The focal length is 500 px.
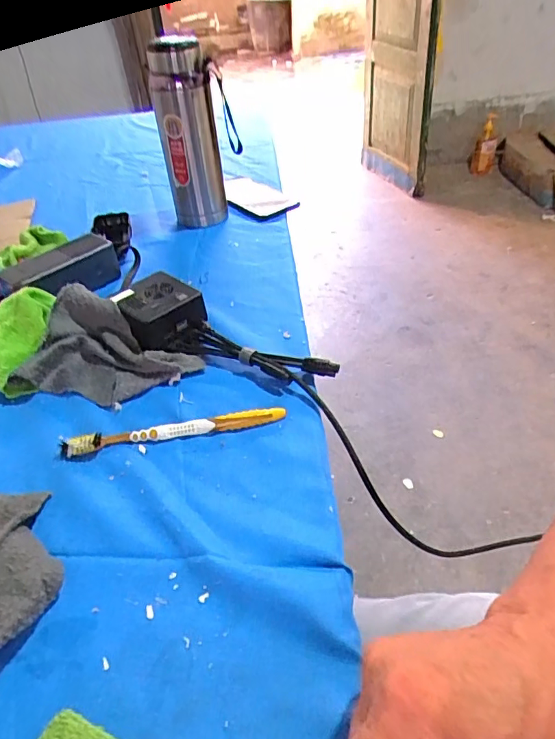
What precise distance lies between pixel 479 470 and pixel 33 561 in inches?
39.33

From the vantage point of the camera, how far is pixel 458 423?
3.981 ft

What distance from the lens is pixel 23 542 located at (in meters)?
0.336

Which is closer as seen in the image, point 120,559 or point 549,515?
point 120,559

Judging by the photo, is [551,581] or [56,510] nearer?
[551,581]

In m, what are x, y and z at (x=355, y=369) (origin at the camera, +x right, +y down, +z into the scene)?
(0.220, 0.001, 1.427)

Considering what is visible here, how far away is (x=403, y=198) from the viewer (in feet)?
6.789

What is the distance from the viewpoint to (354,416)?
1288 millimetres

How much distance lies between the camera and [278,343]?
0.522 metres

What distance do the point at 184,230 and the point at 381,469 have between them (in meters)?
0.693

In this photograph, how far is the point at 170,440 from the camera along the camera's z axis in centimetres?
42.6

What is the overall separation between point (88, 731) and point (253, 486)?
6.95 inches

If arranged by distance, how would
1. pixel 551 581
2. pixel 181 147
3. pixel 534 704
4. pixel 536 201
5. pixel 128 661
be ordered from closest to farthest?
1. pixel 534 704
2. pixel 551 581
3. pixel 128 661
4. pixel 181 147
5. pixel 536 201

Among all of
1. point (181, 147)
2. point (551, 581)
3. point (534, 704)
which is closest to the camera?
point (534, 704)

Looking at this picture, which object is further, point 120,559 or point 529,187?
point 529,187

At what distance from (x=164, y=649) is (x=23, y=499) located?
0.158 m

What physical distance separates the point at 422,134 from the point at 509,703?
219.6 cm

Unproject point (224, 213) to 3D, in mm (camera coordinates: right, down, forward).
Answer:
(-82, -241, 775)

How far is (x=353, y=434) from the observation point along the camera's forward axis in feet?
4.086

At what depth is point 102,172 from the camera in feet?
3.237

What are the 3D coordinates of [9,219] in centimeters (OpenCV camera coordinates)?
(-43.0, -24.0, 80.7)

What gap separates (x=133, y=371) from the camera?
1.587 feet

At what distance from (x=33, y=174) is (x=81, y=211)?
265 millimetres
